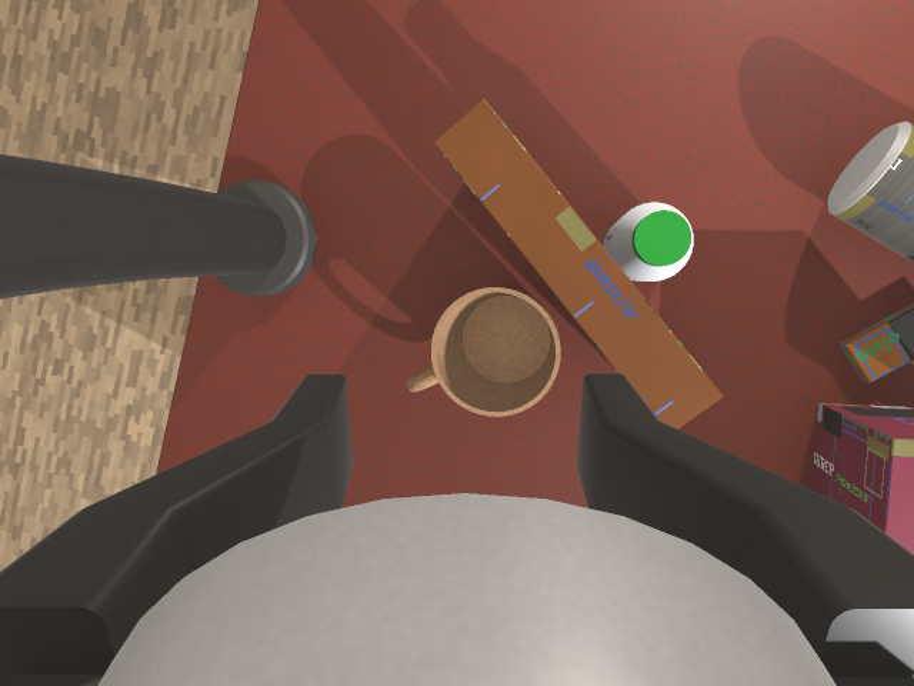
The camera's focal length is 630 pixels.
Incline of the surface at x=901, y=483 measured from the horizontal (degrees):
0°
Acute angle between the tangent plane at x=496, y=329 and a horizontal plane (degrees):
0°
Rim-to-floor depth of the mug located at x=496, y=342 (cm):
9 centimetres
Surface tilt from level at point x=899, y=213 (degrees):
41°
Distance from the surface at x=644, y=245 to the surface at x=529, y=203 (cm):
7 centimetres
